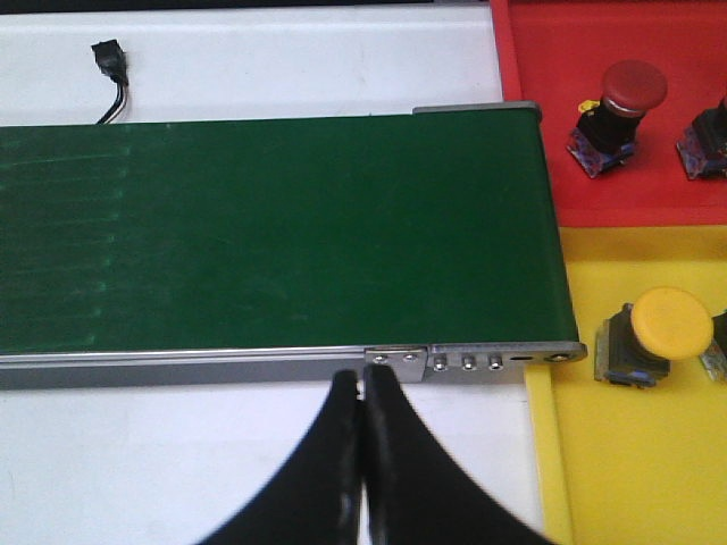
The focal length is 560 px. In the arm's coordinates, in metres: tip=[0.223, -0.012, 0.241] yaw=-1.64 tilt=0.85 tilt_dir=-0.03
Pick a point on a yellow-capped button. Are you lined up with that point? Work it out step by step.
Yellow-capped button: pixel (673, 324)
Where the gripper would land if lowered vertically: (395, 504)
Gap right in the image ~ 0.140 m
Gap up in the image ~ 0.073 m
Image right, in the arm's axes = (cos(yaw), sin(yaw)) = (cos(-1.64), sin(-1.64)) = (-0.069, -0.998)
Image up, in the arm's axes = (-sin(yaw), cos(yaw)) = (0.998, -0.069)
Move = gap right * image right + gap up * image up = 0.140 * (-0.069, -0.998) + 0.073 * (0.998, -0.069) = (0.063, -0.145) m
Goal = tip + move = (0.223, -0.012) + (0.063, -0.145) = (0.286, -0.157) m
Distance to move = sqrt(0.063**2 + (-0.145)**2) = 0.158 m
Lined up (within 0.02 m)? 0.158 >= 0.02, so no
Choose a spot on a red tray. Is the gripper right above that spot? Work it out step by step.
Red tray: pixel (557, 45)
Where the gripper would land if lowered vertically: (395, 504)
Gap right in the image ~ 0.146 m
Gap up in the image ~ 0.341 m
Image right, in the arm's axes = (cos(yaw), sin(yaw)) = (cos(-1.64), sin(-1.64)) = (-0.069, -0.998)
Image up, in the arm's axes = (-sin(yaw), cos(yaw)) = (0.998, -0.069)
Move = gap right * image right + gap up * image up = 0.146 * (-0.069, -0.998) + 0.341 * (0.998, -0.069) = (0.330, -0.169) m
Goal = tip + move = (0.223, -0.012) + (0.330, -0.169) = (0.553, -0.181) m
Distance to move = sqrt(0.330**2 + (-0.169)**2) = 0.371 m
Lined up (within 0.02 m)? 0.371 >= 0.02, so no
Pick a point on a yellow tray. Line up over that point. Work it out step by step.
Yellow tray: pixel (632, 459)
Where the gripper would land if lowered vertically: (395, 504)
Gap right in the image ~ 0.135 m
Gap up in the image ~ 0.021 m
Image right, in the arm's axes = (cos(yaw), sin(yaw)) = (cos(-1.64), sin(-1.64)) = (-0.069, -0.998)
Image up, in the arm's axes = (-sin(yaw), cos(yaw)) = (0.998, -0.069)
Move = gap right * image right + gap up * image up = 0.135 * (-0.069, -0.998) + 0.021 * (0.998, -0.069) = (0.012, -0.136) m
Goal = tip + move = (0.223, -0.012) + (0.012, -0.136) = (0.235, -0.148) m
Distance to move = sqrt(0.012**2 + (-0.136)**2) = 0.137 m
Lined up before the move (within 0.02 m)? 0.137 >= 0.02, so no
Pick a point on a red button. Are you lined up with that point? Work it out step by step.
Red button: pixel (634, 84)
Where the gripper would land if lowered vertically: (395, 504)
Gap right in the image ~ 0.155 m
Gap up in the image ~ 0.225 m
Image right, in the arm's axes = (cos(yaw), sin(yaw)) = (cos(-1.64), sin(-1.64)) = (-0.069, -0.998)
Image up, in the arm's axes = (-sin(yaw), cos(yaw)) = (0.998, -0.069)
Move = gap right * image right + gap up * image up = 0.155 * (-0.069, -0.998) + 0.225 * (0.998, -0.069) = (0.214, -0.170) m
Goal = tip + move = (0.223, -0.012) + (0.214, -0.170) = (0.437, -0.182) m
Distance to move = sqrt(0.214**2 + (-0.170)**2) = 0.273 m
Lined up (within 0.02 m)? 0.273 >= 0.02, so no
